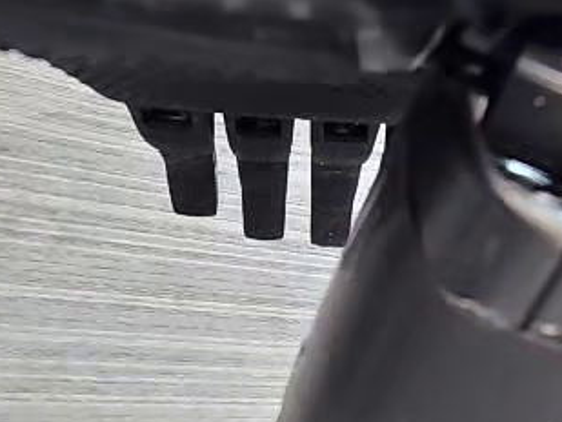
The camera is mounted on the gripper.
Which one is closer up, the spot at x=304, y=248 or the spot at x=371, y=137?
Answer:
The spot at x=371, y=137.
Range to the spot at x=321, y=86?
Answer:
3.4 inches.
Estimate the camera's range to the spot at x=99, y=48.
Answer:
2.4 inches.
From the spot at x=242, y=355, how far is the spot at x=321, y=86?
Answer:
23.5 inches.
